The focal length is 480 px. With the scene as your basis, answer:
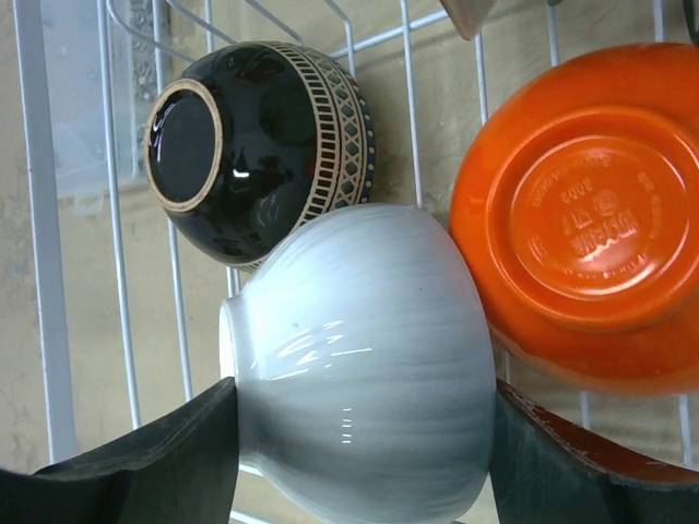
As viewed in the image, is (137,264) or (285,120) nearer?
(285,120)

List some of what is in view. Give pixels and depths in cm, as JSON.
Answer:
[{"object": "white bowl", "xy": [362, 360], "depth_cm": 11.3}, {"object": "dish rack", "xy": [48, 240], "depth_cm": 21.7}]

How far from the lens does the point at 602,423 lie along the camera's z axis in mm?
179

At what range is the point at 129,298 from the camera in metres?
0.393

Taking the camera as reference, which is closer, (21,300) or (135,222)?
(135,222)

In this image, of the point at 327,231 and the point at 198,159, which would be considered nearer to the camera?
the point at 327,231

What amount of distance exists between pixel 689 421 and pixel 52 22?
483mm

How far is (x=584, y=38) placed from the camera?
7.08 inches

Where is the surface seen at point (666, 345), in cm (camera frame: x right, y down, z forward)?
(7.3, 1.9, 10.5)

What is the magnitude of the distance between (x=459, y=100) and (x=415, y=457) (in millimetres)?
162

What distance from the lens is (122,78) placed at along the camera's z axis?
1.228 feet

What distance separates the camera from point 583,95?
11.5 centimetres

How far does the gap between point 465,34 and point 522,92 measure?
2.2 centimetres

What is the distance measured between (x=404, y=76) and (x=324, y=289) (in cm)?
15.0

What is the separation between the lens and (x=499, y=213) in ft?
0.404

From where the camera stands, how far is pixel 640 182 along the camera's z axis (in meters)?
0.103

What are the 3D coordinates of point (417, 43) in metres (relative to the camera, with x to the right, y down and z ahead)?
(0.033, -0.104, 0.224)

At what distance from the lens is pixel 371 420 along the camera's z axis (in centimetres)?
11.0
